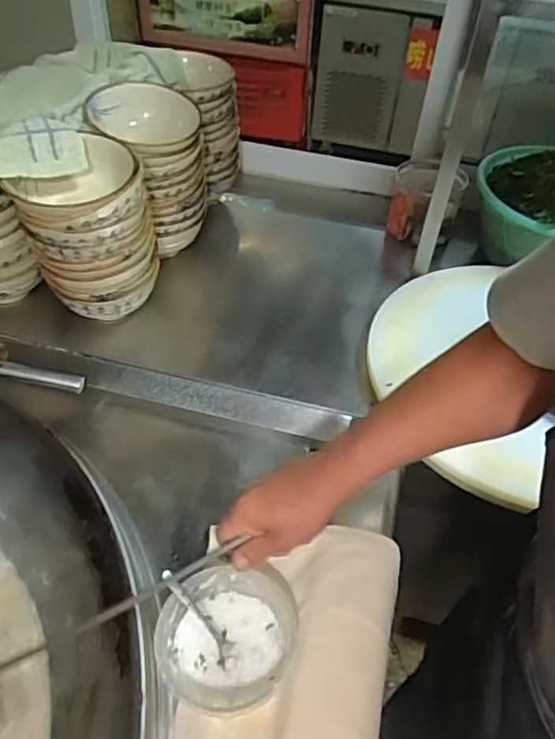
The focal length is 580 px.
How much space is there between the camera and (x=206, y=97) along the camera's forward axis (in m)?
0.933

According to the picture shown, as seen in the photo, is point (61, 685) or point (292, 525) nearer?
point (292, 525)

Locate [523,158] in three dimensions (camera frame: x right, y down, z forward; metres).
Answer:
(0.434, -0.373, 1.028)

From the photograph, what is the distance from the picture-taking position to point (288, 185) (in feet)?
4.000

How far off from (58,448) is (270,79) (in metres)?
2.358

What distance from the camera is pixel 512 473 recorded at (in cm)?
69.4

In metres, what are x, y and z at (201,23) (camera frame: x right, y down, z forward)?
(-0.310, -1.412, 2.373)

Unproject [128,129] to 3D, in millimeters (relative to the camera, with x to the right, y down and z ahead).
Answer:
(-232, -375, 909)

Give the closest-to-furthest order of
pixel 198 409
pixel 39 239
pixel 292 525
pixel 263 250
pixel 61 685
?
pixel 292 525, pixel 61 685, pixel 39 239, pixel 198 409, pixel 263 250

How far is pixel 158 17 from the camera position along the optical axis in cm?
245.1

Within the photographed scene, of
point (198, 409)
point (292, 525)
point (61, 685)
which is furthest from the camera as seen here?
point (198, 409)

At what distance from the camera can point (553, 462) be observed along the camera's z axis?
1.257 feet

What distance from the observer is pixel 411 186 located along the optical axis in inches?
41.83

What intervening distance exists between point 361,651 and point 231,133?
0.822 m

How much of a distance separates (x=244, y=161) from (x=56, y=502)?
0.815 meters

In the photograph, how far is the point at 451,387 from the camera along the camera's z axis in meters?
0.495

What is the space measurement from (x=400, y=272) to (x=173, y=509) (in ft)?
1.926

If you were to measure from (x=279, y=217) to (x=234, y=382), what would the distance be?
0.451 meters

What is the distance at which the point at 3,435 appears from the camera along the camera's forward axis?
2.451ft

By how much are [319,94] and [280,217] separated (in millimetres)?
1505

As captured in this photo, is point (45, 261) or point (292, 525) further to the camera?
point (45, 261)

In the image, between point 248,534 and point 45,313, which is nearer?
point 248,534

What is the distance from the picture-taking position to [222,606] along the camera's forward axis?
0.643 metres
